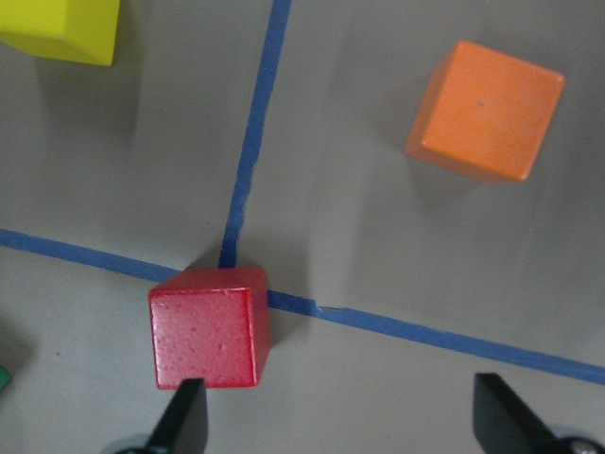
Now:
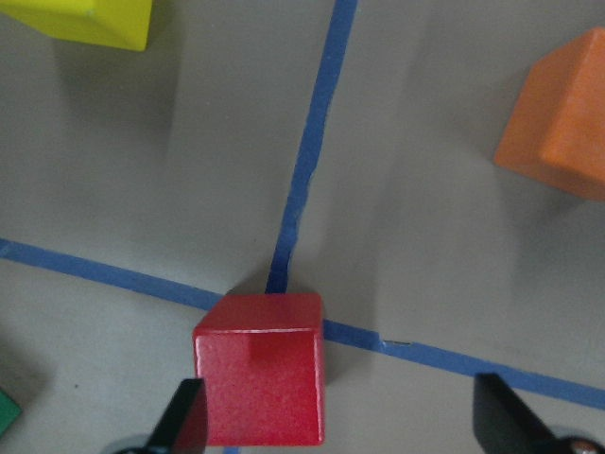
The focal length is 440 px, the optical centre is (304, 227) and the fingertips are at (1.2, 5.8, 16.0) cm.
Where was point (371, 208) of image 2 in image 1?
[305, 194]
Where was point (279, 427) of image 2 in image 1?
[219, 372]
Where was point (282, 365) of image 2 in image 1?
[222, 319]
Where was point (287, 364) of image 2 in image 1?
[227, 318]
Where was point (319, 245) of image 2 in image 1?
[262, 226]
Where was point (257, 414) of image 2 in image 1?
[202, 362]
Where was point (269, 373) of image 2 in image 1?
[212, 326]
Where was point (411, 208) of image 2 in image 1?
[338, 193]
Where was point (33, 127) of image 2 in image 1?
[18, 132]
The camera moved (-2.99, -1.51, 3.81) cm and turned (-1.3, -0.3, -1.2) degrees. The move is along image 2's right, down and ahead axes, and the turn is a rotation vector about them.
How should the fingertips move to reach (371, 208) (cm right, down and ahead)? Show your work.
Match in image 1: (305, 194)
Lens distortion: small
Without the rotation = (305, 194) rotated by (1.3, 0.3, 1.2) degrees = (308, 184)
Shift in x = 308 - 371 = -63 px
Pixels from centre = 308 - 304 = 4 px
Depth = (focal length * move right - pixels from centre * move ahead) / shift = (440 * (-2.99) - 4 * 3.81) / (-63) = (-1315.6 - 15.24) / (-63) = -1330.84 / (-63) = 21.1 cm
Right of the camera = (x - centre x) * depth / focal length = (371 - 304) * 21.1 / 440 = 3.2 cm
Down from the camera = (y - centre y) * depth / focal length = (208 - 227) * 21.1 / 440 = -0.9 cm
Offset = (right, down, depth) - fingertips = (3.2, -0.9, 21.1) - (1.2, 5.8, 16.0) = (2.0, -6.7, 5.1) cm
Between the fingers? no
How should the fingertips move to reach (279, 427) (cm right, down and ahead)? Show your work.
Match in image 1: (219, 372)
Lens distortion: small
Without the rotation = (219, 372) rotated by (1.3, 0.3, 1.2) degrees = (219, 359)
Shift in y = 359 - 427 = -68 px
Pixels from centre = 359 - 227 = 132 px
Depth = (focal length * move down - pixels from centre * move ahead) / shift = (440 * (-1.51) - 132 * 3.81) / (-68) = (-664.4 - 502.92) / (-68) = -1167.32 / (-68) = 17.2 cm
Right of the camera = (x - centre x) * depth / focal length = (279 - 304) * 17.2 / 440 = -1.0 cm
Down from the camera = (y - centre y) * depth / focal length = (427 - 227) * 17.2 / 440 = 7.8 cm
Offset = (right, down, depth) - fingertips = (-1.0, 7.8, 17.2) - (1.2, 5.8, 16.0) = (-2.2, 2.0, 1.2) cm
Between the fingers? no
